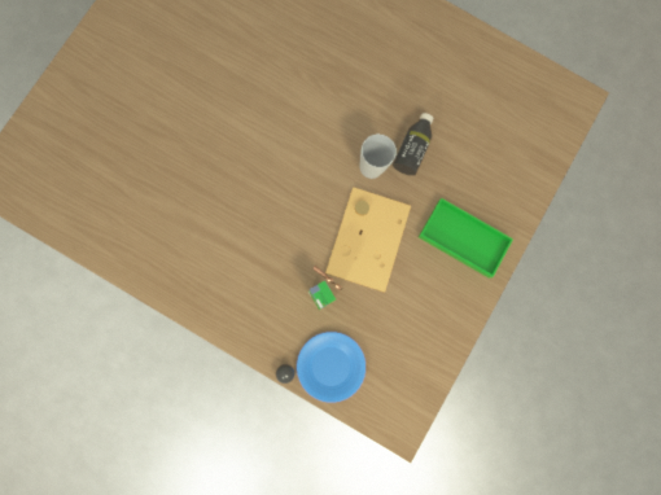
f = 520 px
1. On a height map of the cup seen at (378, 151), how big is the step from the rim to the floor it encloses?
~11.3 cm
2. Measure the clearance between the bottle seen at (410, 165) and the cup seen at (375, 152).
~1.5 cm
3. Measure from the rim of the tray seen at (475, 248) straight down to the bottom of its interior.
~2.3 cm
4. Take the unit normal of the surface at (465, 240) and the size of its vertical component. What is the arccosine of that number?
~0 degrees
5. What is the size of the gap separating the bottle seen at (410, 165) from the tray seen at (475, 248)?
~8.1 cm
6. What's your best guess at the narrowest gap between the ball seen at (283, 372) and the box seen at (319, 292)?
~13.9 cm
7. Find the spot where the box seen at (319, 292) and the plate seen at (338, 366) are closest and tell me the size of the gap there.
~5.3 cm
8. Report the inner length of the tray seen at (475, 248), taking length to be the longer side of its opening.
~18.4 cm
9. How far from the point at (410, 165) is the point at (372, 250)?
~21.4 cm
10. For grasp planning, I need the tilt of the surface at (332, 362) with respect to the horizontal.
~0 degrees
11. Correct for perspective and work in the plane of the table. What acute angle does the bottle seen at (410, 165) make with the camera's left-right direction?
~66 degrees
